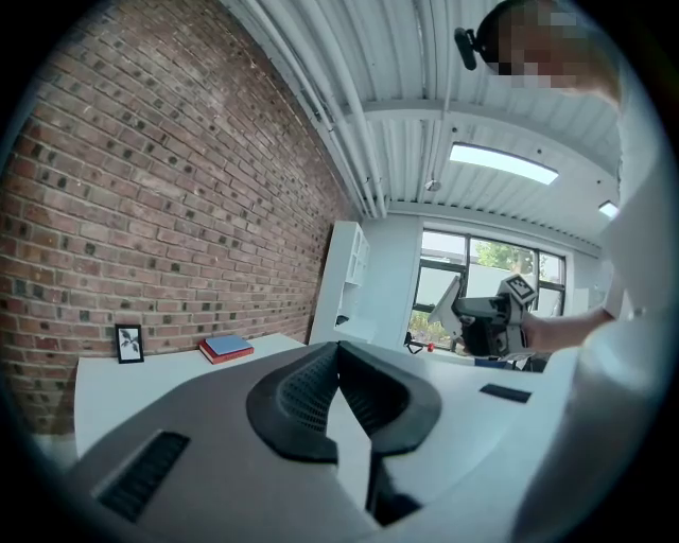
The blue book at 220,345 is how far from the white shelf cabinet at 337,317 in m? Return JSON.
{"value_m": 1.512}
